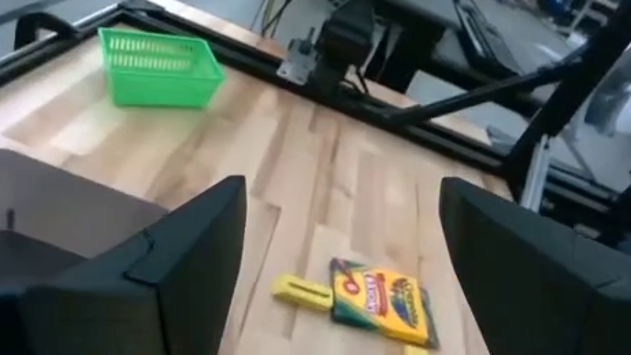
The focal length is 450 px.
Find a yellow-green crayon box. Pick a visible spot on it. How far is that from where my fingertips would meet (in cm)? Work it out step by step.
Where the fingertips would meet: at (344, 194), depth ≈ 11.0 cm
Yellow-green crayon box: at (379, 298), depth ≈ 44.3 cm
Forward = object depth − fingertip depth = 44.3 − 11.0 = 33.3 cm
Right of the fingertips ≈ 6.6 cm
Down from the fingertips ≈ 16.2 cm
Distance = √(forward² + right² + down²) = √(33.3² + 6.6² + 16.2²) = 37.6 cm
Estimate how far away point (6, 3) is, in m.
2.29
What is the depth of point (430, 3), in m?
1.05
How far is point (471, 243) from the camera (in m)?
0.09
